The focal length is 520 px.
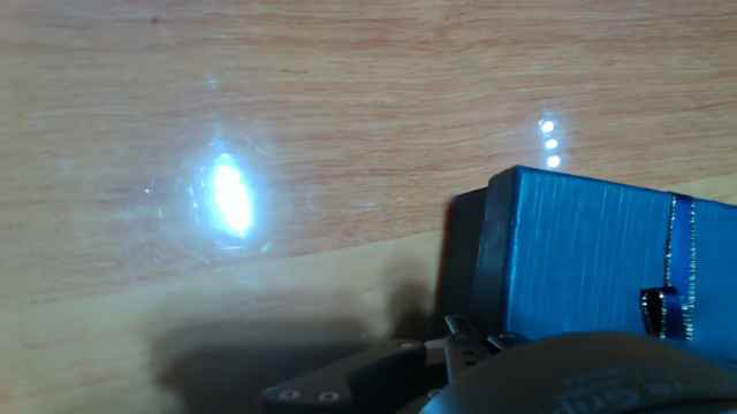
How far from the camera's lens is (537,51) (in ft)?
1.02

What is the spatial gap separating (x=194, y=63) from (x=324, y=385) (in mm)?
190

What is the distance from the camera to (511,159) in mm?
298

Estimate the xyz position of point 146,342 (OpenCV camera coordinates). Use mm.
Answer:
(-102, 59, 232)

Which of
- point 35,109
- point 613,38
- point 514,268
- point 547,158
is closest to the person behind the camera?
point 514,268

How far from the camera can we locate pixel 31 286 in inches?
8.68

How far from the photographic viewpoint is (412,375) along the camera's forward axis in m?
0.14

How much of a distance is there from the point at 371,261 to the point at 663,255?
0.13 meters

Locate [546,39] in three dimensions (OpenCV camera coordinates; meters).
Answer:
(0.102, -0.101, 0.312)

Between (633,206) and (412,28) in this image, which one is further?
(412,28)

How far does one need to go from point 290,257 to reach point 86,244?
0.09 meters

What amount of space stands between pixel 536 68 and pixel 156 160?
0.22 meters

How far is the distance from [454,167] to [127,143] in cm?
16.4

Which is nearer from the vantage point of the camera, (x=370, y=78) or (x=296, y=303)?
(x=296, y=303)

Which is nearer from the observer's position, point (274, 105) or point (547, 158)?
point (274, 105)

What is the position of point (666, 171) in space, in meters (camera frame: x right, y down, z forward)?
(0.184, -0.024, 0.331)

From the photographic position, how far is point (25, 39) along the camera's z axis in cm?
22.8

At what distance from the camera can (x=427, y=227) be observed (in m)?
0.28

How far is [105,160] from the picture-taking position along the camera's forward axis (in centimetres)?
23.4

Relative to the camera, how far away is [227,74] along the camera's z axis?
0.833ft

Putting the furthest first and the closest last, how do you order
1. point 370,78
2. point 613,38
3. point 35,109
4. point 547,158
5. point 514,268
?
point 613,38 > point 547,158 > point 370,78 > point 35,109 > point 514,268

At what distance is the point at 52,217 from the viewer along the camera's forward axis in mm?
225

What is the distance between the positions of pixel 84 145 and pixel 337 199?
0.384ft
